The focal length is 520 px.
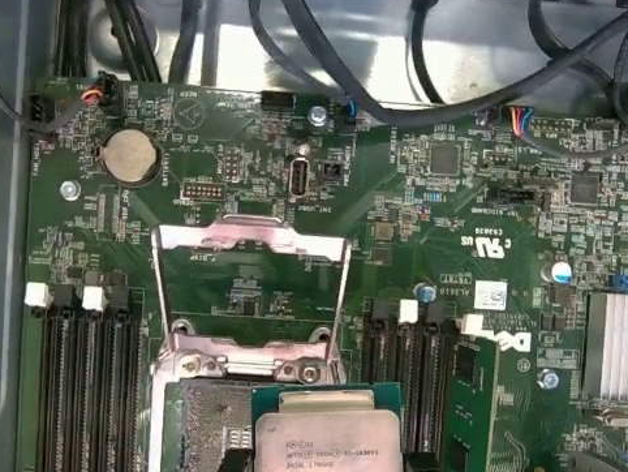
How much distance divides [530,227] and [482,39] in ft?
0.27

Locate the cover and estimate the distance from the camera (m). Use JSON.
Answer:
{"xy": [250, 284], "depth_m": 0.203}

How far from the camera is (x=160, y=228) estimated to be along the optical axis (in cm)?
19.7

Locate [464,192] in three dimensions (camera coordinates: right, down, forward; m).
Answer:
(0.060, -0.017, 0.210)

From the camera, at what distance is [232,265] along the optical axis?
20.3 cm

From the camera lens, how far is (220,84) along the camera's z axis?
0.22 meters

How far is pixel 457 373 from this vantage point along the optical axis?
0.630ft

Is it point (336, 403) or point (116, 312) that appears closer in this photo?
point (336, 403)

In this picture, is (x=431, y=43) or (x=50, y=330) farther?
(x=431, y=43)

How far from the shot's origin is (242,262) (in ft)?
0.67

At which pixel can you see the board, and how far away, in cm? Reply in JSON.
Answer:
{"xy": [411, 214], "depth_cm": 20.8}

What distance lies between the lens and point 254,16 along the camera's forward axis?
21.3 cm

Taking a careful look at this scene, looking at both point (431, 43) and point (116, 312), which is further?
point (431, 43)

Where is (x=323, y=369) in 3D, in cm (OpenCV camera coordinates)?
(0.4, 5.2, 19.8)

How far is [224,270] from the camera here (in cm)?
20.2

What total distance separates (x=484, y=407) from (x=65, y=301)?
15.1 cm

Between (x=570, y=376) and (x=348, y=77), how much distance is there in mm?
148

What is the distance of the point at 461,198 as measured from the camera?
0.21 m

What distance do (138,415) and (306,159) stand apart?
0.12 meters
